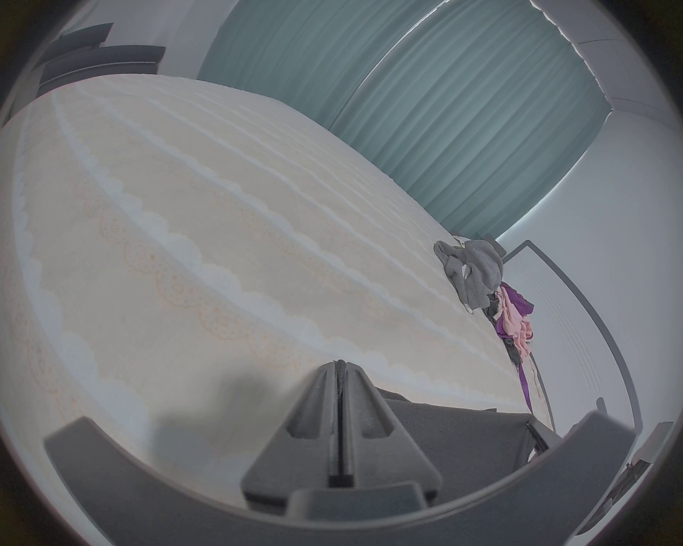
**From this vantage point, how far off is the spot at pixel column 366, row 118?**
112.1 centimetres.

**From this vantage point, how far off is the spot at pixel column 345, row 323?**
12.8 centimetres.

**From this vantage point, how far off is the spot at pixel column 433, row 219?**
101.0 centimetres.

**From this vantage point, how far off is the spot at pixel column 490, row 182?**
113.9 centimetres.

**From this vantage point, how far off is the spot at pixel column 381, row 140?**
120.0 centimetres.

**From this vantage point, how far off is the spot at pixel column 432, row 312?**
22.2 centimetres.

